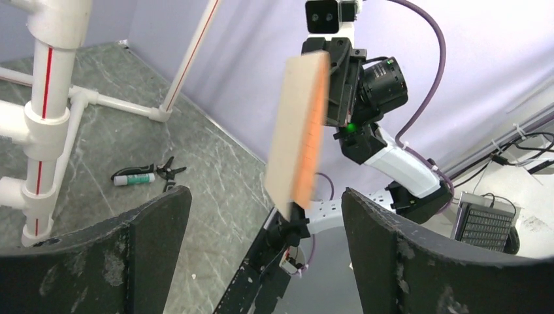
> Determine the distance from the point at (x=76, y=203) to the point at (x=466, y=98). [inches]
37 inches
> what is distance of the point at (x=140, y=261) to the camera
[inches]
4 inches
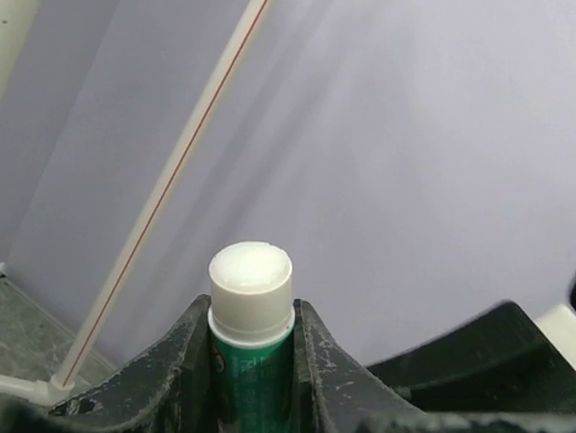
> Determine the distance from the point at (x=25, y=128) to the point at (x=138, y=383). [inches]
35 inches
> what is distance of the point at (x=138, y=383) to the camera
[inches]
3 inches
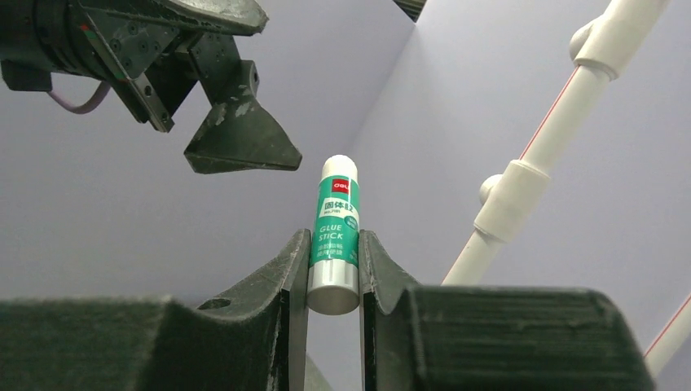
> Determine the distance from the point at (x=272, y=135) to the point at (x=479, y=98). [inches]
26 inches
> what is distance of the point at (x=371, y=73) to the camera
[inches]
36 inches
